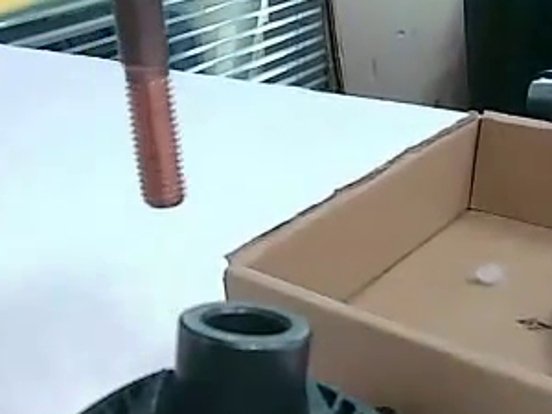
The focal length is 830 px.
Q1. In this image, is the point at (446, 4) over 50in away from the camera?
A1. yes

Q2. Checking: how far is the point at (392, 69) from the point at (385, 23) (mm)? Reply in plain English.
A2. The vector from the point at (392, 69) to the point at (385, 23) has a length of 96mm.

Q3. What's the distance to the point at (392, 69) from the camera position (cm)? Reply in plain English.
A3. In camera coordinates, the point at (392, 69) has a depth of 171.6cm.

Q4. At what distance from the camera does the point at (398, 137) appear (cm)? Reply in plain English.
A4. The camera is separated from the point at (398, 137) by 47.3cm.

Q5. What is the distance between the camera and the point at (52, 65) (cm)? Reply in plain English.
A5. The point at (52, 65) lies at roughly 66.6cm from the camera.

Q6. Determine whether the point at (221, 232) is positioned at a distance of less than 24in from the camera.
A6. yes

